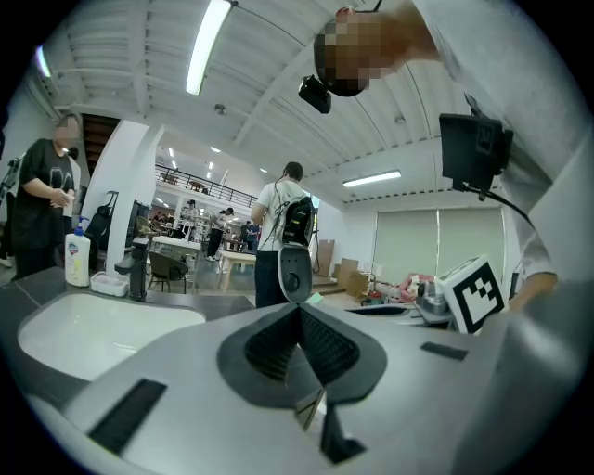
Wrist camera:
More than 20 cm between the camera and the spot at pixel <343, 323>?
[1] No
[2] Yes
[1] No
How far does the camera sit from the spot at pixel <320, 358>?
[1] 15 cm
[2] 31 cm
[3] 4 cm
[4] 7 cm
[4] 7 cm
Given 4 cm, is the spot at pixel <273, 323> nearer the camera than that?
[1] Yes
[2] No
[2] No
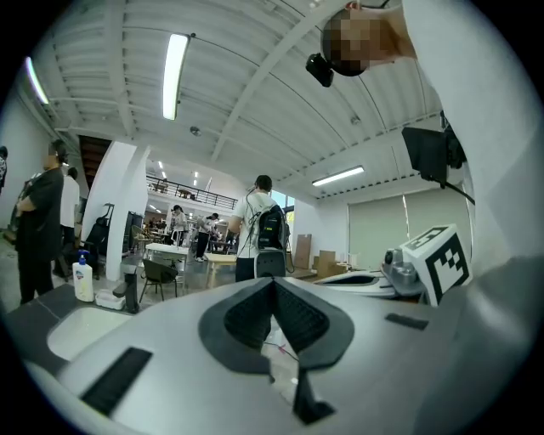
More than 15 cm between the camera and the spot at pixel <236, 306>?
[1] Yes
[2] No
[2] No
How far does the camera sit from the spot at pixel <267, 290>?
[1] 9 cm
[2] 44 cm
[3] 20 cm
[1] 9 cm
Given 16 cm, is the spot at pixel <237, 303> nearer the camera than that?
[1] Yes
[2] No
[1] Yes
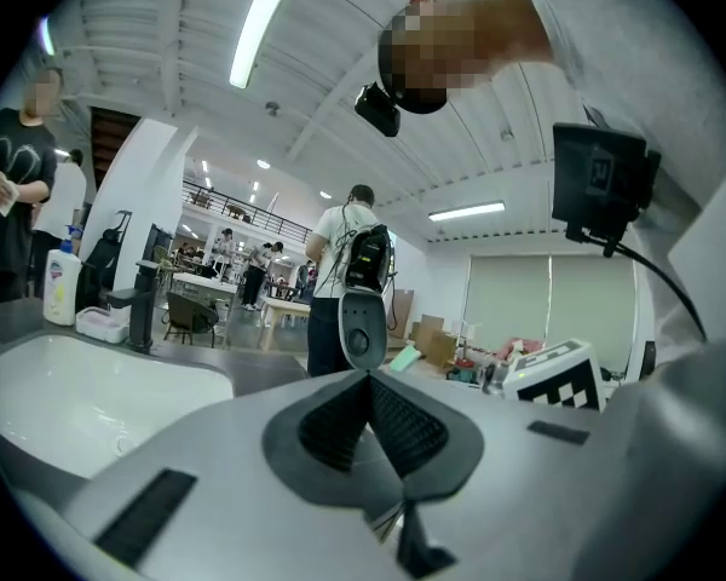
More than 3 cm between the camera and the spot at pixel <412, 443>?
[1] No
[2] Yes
[2] Yes
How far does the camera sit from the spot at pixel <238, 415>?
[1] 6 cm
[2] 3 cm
[1] 6 cm
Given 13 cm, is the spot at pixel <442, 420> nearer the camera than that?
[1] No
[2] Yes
[2] Yes
